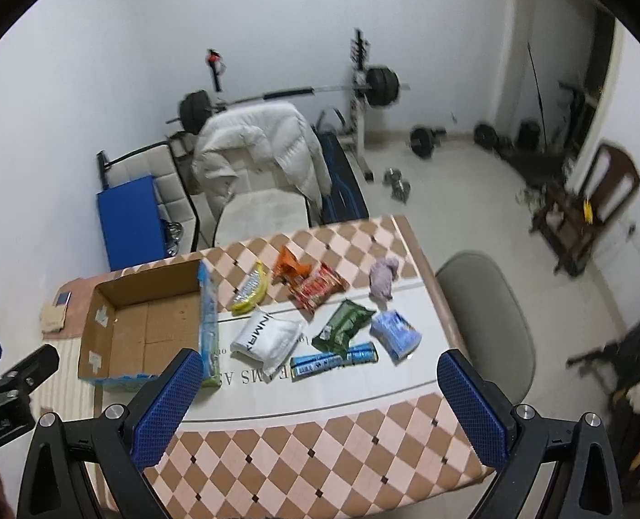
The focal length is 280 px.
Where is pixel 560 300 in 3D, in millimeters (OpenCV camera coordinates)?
(1494, 237, 1253)

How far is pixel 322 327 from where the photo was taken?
0.573 meters

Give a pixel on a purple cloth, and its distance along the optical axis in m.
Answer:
[383,274], 0.597 m

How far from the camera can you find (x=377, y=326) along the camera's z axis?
544mm

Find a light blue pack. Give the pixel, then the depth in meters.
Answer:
(394, 334), 0.520 meters

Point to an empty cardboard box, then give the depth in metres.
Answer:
(144, 330), 0.576 metres

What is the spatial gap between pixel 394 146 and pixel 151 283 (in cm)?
229.1

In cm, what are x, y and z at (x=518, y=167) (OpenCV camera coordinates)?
(183.6, -88.1, 202.7)

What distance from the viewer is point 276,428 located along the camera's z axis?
0.449m

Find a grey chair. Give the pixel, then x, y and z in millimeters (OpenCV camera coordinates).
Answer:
(486,325), at (336, 130, 482)

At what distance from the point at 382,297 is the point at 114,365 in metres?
0.670

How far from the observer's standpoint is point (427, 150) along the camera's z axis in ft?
6.810

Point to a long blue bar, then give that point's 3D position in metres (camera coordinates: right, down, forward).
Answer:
(333, 360), at (0.025, 0.195, 0.514)

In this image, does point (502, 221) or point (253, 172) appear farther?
point (502, 221)

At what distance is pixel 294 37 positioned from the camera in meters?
1.529

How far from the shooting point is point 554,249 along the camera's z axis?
148.8cm

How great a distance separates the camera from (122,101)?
3.619ft

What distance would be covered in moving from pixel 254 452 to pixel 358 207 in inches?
57.40

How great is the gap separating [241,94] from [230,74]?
0.191 meters

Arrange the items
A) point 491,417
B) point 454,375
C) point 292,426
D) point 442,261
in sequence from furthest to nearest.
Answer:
point 442,261 > point 292,426 > point 454,375 > point 491,417

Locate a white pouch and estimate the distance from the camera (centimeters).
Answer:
(267, 336), 51.3 centimeters

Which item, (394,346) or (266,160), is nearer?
(394,346)

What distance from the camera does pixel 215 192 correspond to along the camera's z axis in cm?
128.2
